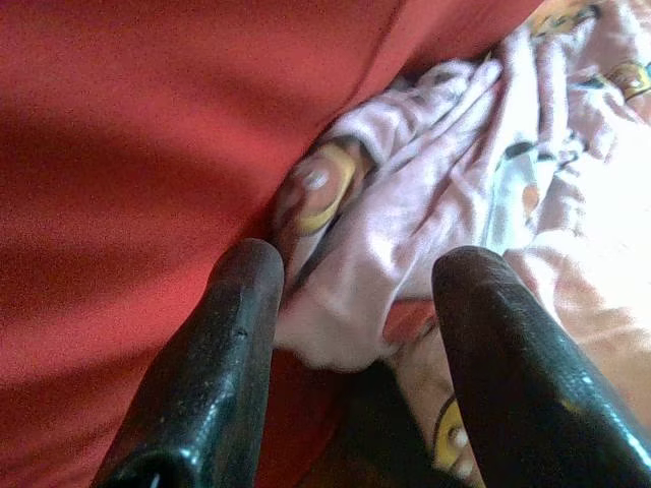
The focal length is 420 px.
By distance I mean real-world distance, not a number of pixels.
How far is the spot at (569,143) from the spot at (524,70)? Roughly 9.5 centimetres.
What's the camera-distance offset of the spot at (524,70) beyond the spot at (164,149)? Roughly 33.5 centimetres.
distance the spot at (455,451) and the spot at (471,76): Roughly 34.3 centimetres.
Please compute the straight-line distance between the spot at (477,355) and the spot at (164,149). Roughly 9.4 centimetres.
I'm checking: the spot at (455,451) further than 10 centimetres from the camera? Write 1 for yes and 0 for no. 1
